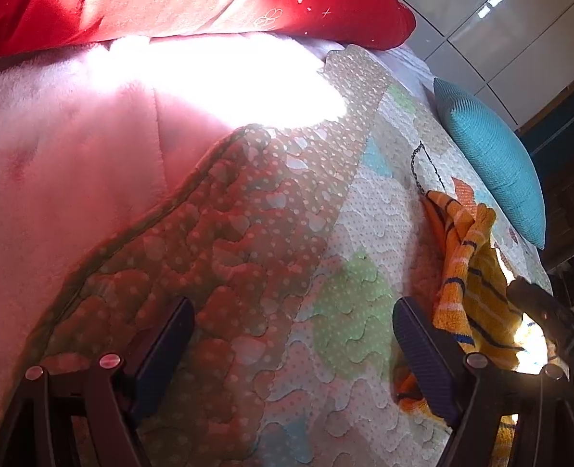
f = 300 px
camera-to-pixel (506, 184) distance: 51.6 cm
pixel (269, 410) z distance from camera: 11.4 cm
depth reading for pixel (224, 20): 21.4 cm
